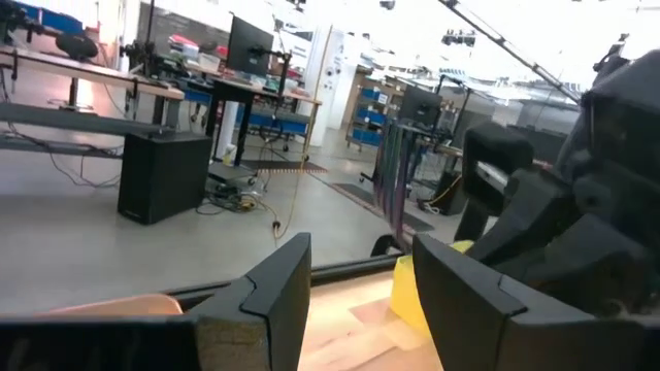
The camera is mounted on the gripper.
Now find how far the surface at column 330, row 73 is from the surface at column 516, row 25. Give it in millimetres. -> About 2808mm.
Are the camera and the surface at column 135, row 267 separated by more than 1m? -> Yep.
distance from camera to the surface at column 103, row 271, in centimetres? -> About 171.2cm.
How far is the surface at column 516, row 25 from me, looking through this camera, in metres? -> About 4.315m.
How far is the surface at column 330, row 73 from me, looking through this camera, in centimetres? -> About 571.3cm.
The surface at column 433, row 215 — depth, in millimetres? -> About 4282mm.
